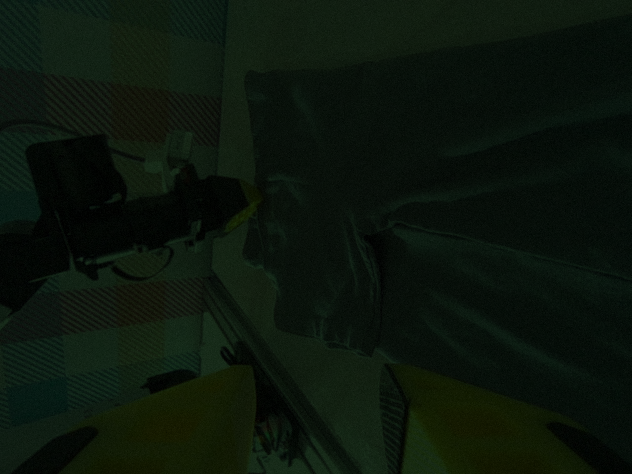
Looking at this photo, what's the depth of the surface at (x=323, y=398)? 41.1 cm
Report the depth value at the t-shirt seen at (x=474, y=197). 23.9 cm
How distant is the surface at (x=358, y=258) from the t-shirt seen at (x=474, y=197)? 12.6 cm
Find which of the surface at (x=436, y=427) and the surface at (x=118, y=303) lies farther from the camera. the surface at (x=118, y=303)
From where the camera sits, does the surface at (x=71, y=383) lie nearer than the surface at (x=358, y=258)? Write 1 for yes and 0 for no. 0
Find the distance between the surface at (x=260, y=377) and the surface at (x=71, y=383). 42.1 cm
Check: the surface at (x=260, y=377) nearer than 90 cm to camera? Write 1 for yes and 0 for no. 1
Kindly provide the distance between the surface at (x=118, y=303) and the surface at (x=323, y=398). 48.1 cm
